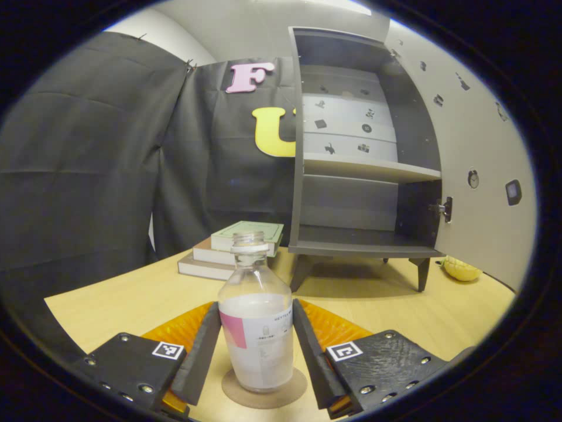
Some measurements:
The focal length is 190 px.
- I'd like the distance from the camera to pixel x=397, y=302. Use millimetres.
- Roughly 355 mm.
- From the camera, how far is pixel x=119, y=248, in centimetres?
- Roughly 63.3 cm.
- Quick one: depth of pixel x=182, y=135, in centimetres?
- Roughly 86.5 cm.
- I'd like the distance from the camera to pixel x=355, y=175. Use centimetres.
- Roughly 55.4 cm.
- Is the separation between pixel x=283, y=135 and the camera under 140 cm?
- Yes.
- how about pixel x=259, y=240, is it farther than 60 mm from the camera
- Yes.
